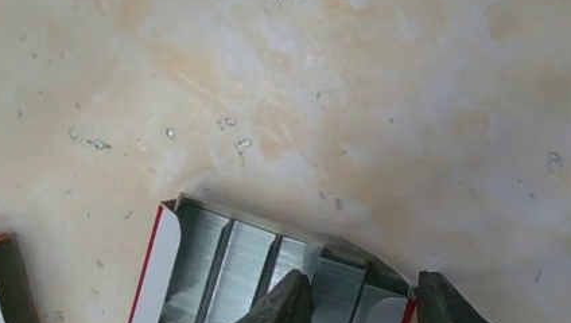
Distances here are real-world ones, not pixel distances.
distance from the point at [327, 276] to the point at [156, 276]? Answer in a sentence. distance from the point at [327, 276] to the point at [156, 276] is roughly 4.3 centimetres
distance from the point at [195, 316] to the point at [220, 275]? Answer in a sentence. distance from the point at [195, 316] to the point at [220, 275] is roughly 1.4 centimetres
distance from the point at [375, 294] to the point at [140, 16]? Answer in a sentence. distance from the point at [375, 294] to the point at [140, 16] is roughly 8.9 centimetres
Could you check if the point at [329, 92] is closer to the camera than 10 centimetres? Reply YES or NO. NO.
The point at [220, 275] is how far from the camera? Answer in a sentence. The point at [220, 275] is at a depth of 15.3 centimetres.
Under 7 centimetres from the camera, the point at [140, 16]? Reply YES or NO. NO.
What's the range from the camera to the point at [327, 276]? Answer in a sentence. The camera's distance to the point at [327, 276] comes out to 14.6 centimetres.
